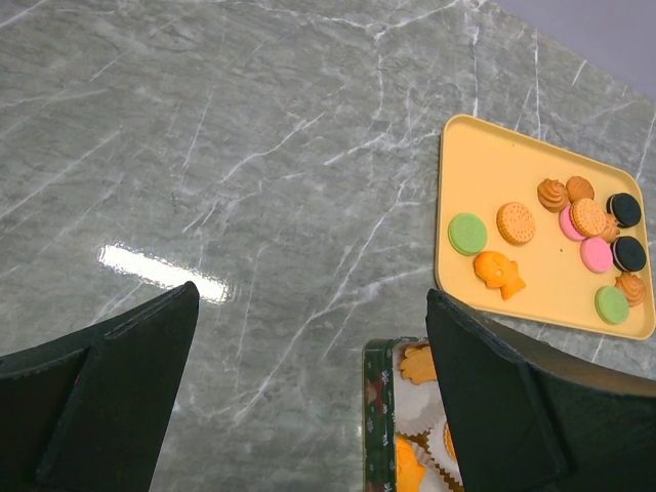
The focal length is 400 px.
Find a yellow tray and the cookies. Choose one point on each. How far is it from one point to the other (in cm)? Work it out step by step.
Yellow tray: at (483, 154), depth ≈ 46.7 cm
Cookies: at (515, 223), depth ≈ 44.2 cm
Difference in the image plane ≈ 8.7 cm
Depth difference = 46.7 - 44.2 = 2.5 cm
Total distance = sqrt(difference in the image plane^2 + depth difference^2) = sqrt(8.7^2 + 2.5^2) = 9.1 cm
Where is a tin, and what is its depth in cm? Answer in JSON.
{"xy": [377, 421], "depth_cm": 32.4}
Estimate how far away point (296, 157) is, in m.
0.39
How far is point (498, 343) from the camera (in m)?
0.09
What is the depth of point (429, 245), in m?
0.41
